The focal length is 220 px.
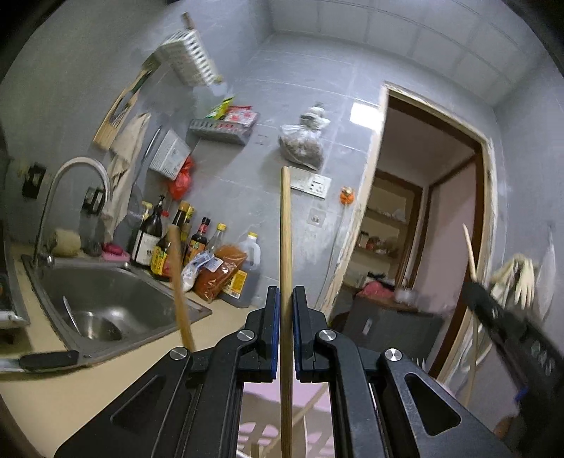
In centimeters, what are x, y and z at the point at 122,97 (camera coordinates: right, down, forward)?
(-47.3, -41.2, 39.8)

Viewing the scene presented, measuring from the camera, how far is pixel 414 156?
1783 mm

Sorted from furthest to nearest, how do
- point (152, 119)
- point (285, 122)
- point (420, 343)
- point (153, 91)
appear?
point (420, 343)
point (285, 122)
point (152, 119)
point (153, 91)

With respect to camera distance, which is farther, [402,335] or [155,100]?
[402,335]

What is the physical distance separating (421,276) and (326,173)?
1419 millimetres

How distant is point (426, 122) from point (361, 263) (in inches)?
56.69

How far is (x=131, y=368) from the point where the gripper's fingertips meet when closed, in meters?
0.255

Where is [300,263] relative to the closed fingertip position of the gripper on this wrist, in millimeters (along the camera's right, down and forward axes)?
(61, 57, 640)

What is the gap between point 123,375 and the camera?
0.574ft

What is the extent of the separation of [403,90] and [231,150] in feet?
3.127

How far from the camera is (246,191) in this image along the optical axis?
822 millimetres

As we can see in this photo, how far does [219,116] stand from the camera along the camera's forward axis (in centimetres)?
77.7

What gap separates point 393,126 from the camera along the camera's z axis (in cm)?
154.8

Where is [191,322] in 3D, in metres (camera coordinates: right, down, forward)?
(-0.204, 0.189, 0.426)

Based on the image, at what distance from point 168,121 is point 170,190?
11.07 inches

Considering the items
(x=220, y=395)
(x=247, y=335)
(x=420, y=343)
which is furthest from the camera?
(x=420, y=343)

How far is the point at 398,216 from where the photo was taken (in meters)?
1.979

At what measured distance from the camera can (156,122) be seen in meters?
0.593

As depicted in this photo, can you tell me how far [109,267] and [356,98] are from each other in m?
1.199

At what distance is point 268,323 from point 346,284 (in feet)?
6.463

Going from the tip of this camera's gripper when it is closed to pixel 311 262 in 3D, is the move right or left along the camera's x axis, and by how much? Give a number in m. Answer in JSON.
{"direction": "right", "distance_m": 0.099}

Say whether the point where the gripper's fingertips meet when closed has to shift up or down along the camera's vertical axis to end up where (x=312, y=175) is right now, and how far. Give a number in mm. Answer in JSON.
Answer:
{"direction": "up", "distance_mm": 271}

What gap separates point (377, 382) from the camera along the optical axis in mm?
63

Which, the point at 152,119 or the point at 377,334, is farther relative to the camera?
the point at 377,334

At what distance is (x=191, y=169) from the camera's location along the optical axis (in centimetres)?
86.8

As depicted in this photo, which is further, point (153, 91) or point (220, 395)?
point (153, 91)

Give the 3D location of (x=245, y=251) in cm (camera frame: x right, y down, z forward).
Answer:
(-12.6, 4.7, 71.6)
